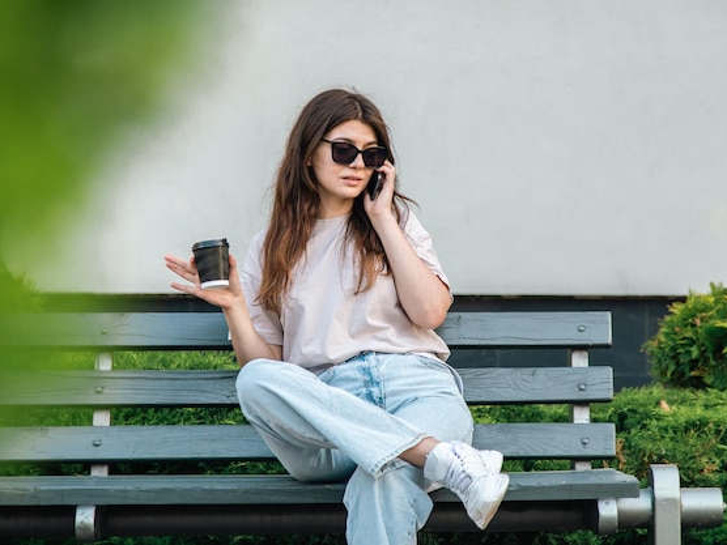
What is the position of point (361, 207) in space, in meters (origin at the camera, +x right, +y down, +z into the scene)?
(-0.01, -0.18, 5.56)

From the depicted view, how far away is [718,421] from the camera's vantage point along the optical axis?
6608 millimetres

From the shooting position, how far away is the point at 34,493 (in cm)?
461

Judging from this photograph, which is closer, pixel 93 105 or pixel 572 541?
pixel 93 105

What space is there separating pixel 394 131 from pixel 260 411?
716 centimetres

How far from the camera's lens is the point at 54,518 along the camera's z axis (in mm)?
4752

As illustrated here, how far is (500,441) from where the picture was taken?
5501mm

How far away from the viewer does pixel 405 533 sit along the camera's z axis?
14.1ft

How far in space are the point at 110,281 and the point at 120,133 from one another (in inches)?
4.6

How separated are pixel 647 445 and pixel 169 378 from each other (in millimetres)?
1741

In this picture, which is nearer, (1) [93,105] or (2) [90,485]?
(1) [93,105]

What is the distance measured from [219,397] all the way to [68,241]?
15.8ft

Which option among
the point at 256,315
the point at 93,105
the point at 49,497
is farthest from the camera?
the point at 256,315

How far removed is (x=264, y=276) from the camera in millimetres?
5414

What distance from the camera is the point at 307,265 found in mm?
5422

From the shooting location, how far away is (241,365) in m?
5.42

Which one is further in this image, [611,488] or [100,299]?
[611,488]

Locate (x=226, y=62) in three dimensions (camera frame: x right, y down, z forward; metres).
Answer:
(-0.05, -0.08, 0.81)

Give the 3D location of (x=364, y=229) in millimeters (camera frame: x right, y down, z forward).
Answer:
(2, -115, 5448)

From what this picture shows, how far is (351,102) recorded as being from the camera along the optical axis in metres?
5.41

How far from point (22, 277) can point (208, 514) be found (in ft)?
13.3

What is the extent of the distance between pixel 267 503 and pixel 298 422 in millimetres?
295

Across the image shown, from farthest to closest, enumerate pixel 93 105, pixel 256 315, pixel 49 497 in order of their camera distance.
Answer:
pixel 256 315
pixel 49 497
pixel 93 105
